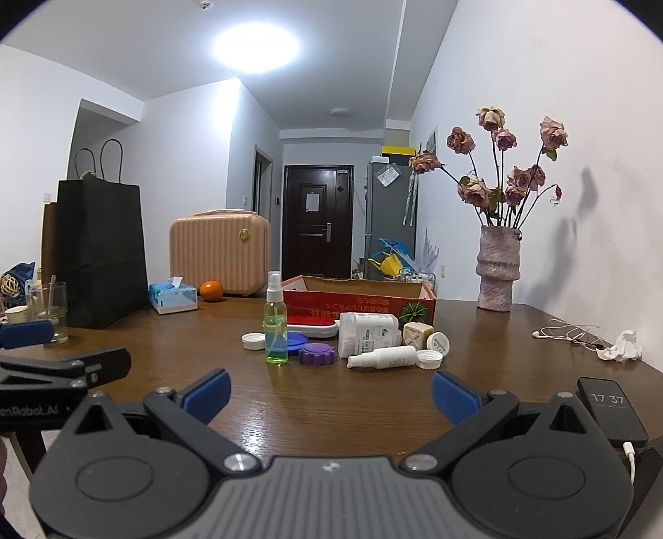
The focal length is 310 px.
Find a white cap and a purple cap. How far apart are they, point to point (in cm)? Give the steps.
White cap: pixel (274, 292), depth ~ 41.2 cm
Purple cap: pixel (314, 352), depth ~ 43.2 cm
Gap in the image plane ~ 9.9 cm
Depth gap = 43.2 - 41.2 = 2.0 cm
Straight-line distance = sqrt(gap in the image plane**2 + depth gap**2) = sqrt(9.9**2 + 2.0**2) = 10.1 cm
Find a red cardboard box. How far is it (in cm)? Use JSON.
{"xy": [309, 296], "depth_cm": 60.0}
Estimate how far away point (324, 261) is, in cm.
523.5
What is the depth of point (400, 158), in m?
3.244
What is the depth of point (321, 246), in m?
5.192
